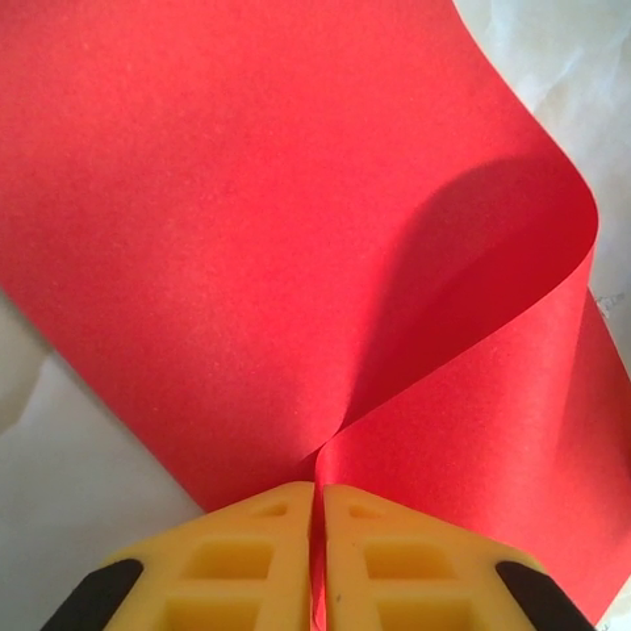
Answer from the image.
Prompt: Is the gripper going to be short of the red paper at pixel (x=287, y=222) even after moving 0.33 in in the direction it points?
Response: yes

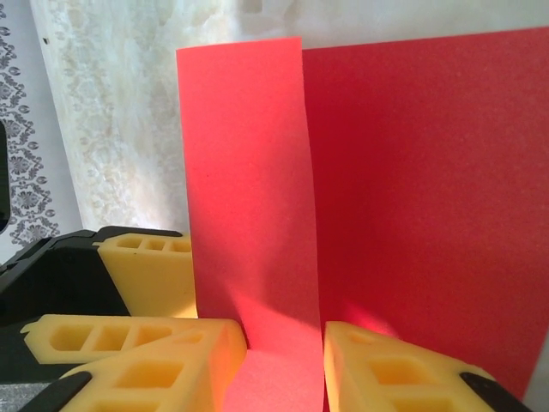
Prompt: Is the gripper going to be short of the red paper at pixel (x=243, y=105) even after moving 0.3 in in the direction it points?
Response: yes

